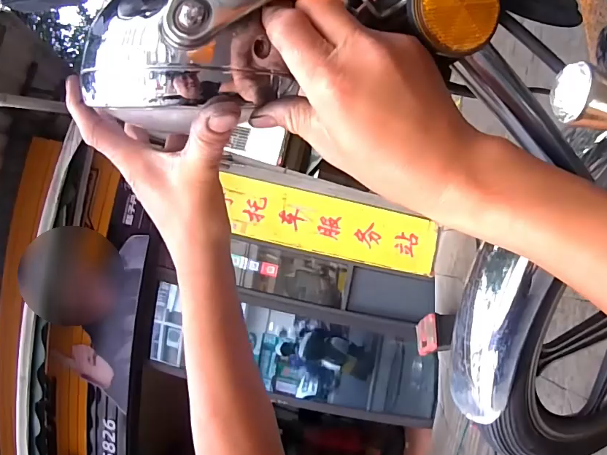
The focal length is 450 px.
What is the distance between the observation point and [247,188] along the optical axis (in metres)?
2.843

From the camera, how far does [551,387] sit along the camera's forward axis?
4.007ft

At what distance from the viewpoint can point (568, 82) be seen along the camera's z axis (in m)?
0.139

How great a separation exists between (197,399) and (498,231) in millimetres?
256

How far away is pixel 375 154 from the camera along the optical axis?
0.222 meters

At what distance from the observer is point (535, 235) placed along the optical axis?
19.8cm

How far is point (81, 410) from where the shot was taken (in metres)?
2.532

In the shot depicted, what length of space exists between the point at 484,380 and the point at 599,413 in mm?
331

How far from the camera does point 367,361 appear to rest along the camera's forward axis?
4293 millimetres

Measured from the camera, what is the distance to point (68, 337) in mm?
2610

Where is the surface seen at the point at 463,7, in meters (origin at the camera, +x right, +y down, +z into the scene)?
(0.082, -0.123, 0.216)

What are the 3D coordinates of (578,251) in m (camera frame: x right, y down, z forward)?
(0.131, 0.012, 0.186)

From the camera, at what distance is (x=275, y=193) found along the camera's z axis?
2.884 m

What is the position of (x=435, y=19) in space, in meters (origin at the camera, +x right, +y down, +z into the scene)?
(0.066, -0.113, 0.216)
